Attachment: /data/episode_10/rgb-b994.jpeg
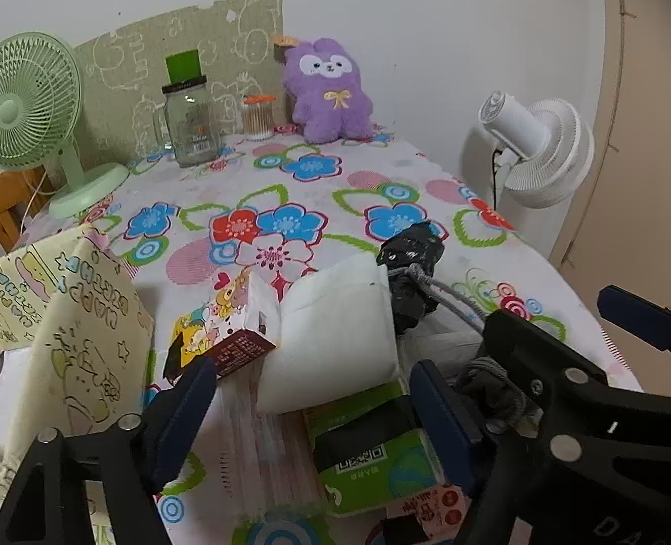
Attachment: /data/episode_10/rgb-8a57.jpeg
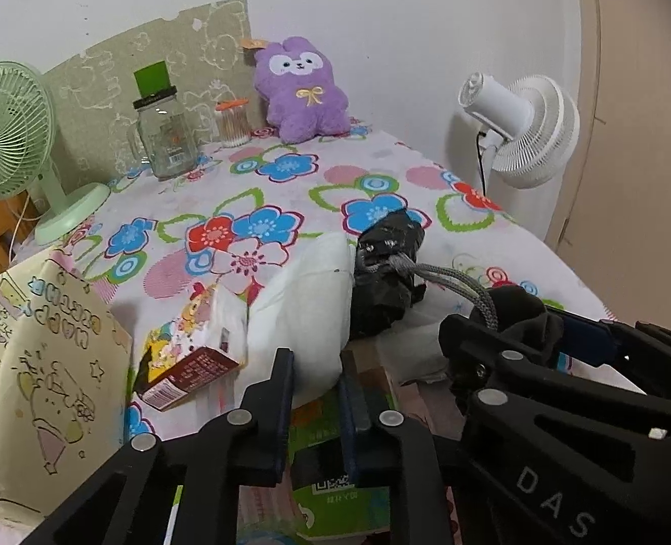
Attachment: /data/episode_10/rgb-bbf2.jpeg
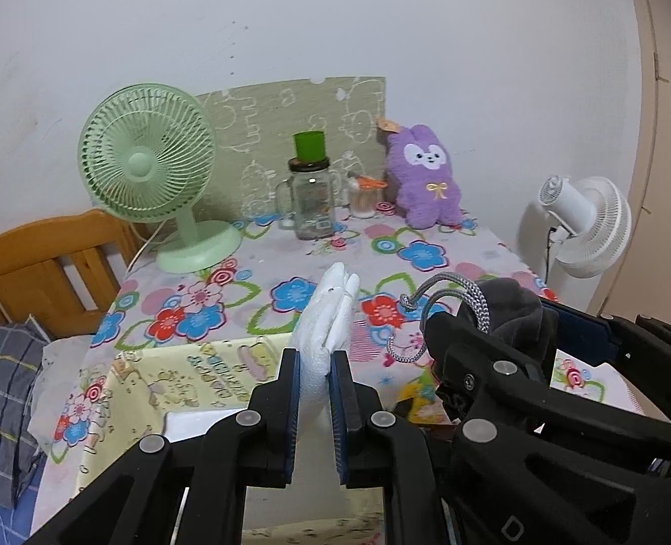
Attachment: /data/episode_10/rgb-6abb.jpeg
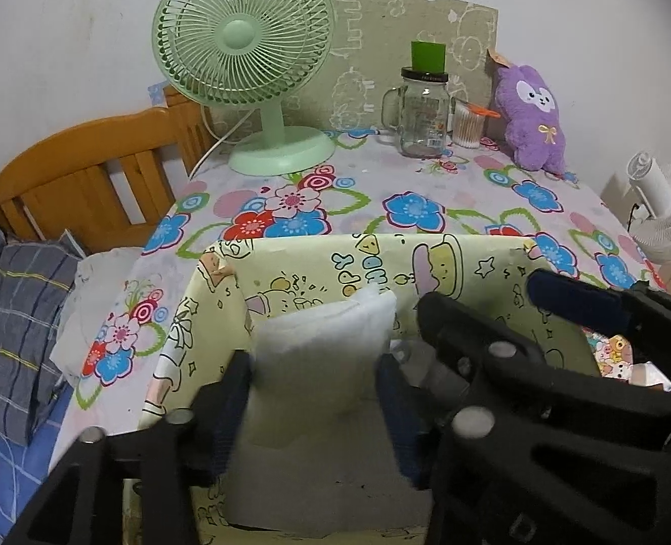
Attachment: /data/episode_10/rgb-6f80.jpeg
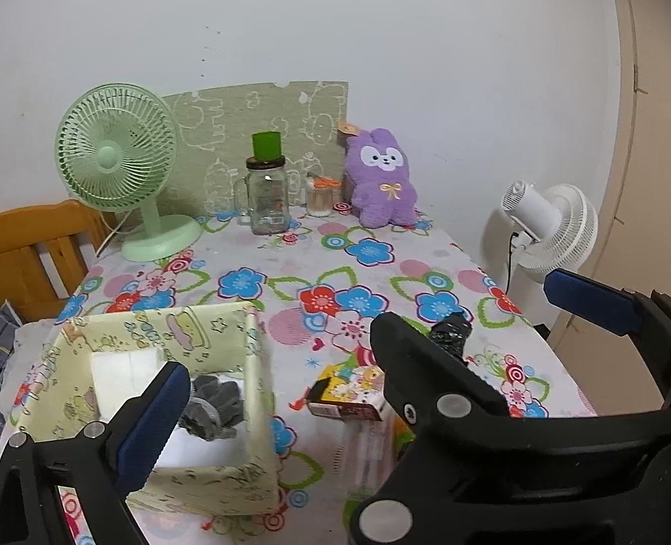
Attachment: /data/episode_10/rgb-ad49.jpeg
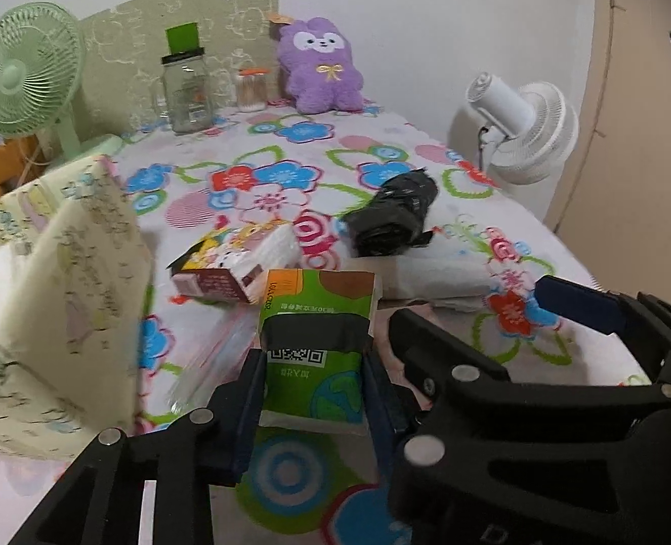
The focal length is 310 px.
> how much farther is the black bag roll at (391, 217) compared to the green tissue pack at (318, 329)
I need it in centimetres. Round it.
7 cm
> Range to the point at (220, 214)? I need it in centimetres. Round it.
25 cm
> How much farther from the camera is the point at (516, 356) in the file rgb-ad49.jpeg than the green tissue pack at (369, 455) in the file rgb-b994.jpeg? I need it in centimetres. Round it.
5 cm
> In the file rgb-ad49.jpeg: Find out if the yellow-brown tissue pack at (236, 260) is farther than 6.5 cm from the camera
yes
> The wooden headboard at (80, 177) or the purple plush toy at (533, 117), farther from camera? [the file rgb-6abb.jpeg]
the wooden headboard
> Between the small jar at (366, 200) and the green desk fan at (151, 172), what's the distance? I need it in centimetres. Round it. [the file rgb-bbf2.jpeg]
40 cm
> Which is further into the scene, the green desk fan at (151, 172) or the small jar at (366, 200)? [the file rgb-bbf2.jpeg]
the small jar
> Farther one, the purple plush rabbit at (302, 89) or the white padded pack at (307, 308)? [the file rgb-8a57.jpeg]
the purple plush rabbit
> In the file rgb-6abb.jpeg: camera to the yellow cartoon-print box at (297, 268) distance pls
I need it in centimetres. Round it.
17 cm
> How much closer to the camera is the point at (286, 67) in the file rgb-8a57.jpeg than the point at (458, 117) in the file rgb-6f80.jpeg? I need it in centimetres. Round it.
24 cm
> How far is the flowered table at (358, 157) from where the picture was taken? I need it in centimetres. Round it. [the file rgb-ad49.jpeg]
34 cm
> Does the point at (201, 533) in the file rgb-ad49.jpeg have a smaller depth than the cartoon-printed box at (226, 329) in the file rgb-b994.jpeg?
yes
